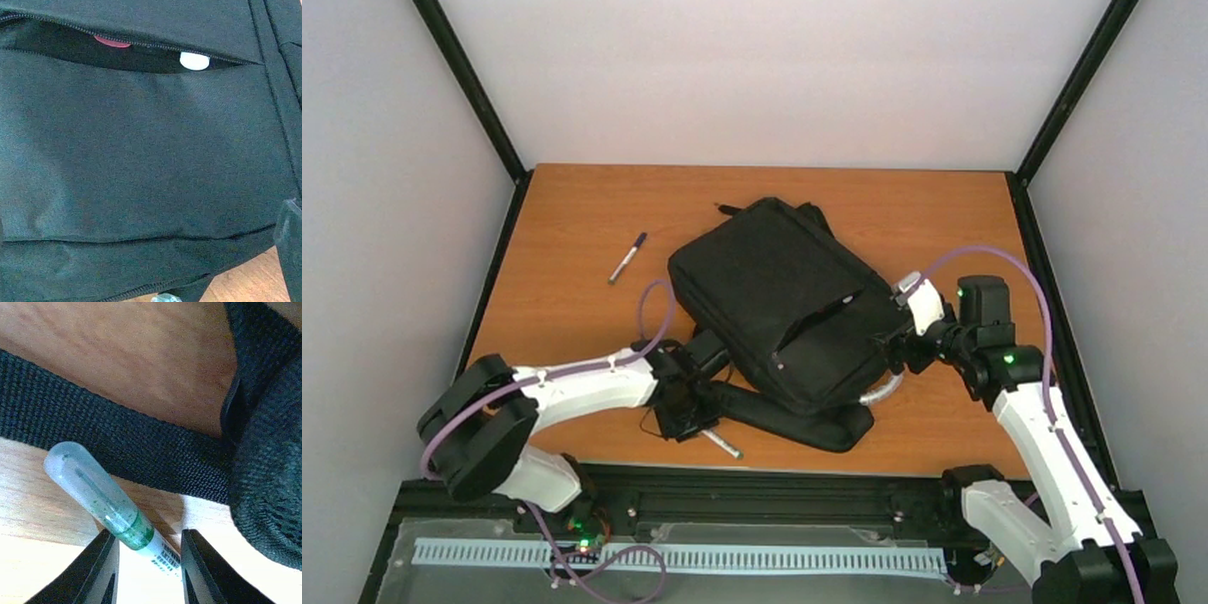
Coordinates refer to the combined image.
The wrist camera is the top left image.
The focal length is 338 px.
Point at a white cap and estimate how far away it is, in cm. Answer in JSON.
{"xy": [195, 59], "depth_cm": 22.0}
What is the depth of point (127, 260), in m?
0.174
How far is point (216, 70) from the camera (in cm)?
22.2
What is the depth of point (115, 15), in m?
0.201
